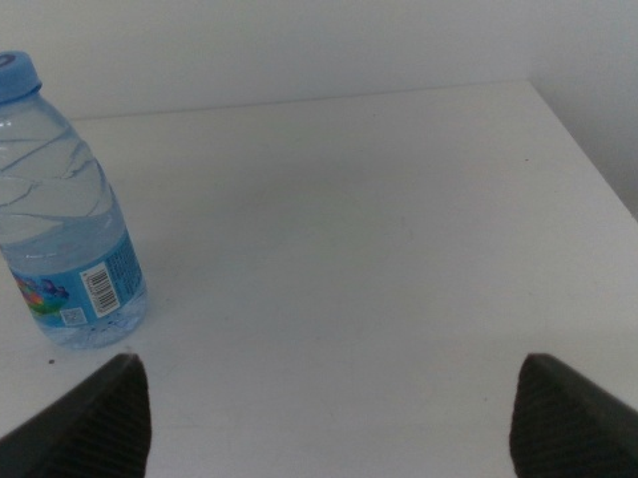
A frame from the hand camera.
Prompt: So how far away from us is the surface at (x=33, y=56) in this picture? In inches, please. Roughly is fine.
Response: Approximately 23 in.

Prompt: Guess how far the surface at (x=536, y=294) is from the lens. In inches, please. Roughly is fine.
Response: That's 14 in.

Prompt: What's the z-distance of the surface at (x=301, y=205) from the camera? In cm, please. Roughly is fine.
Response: Maybe 46 cm.

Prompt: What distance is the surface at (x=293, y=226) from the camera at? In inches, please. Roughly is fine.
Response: Somewhere near 17 in.

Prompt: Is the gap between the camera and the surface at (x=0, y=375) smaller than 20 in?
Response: Yep.

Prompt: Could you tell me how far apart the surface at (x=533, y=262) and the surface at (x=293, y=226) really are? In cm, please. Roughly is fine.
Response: Straight line: 16 cm.

